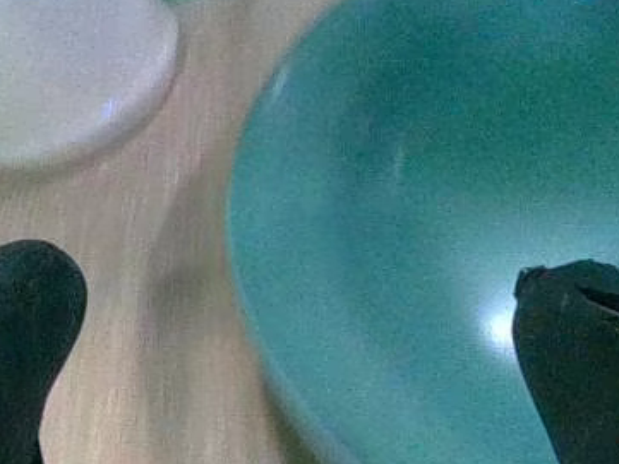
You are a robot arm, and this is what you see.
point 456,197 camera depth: 19.2cm
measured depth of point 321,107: 20.0cm
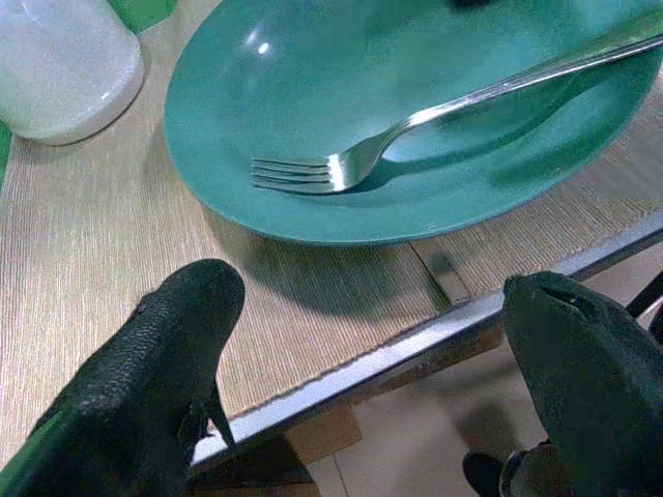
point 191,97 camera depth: 22.1cm
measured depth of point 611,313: 7.2cm
